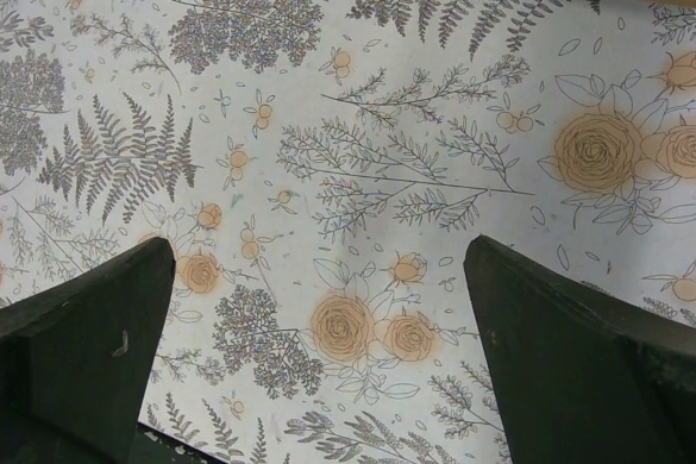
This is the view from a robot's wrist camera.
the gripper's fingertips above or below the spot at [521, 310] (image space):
Above.
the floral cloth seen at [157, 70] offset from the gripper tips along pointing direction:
225mm.
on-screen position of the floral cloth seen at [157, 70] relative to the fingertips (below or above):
Above.
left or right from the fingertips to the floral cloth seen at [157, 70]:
Left.
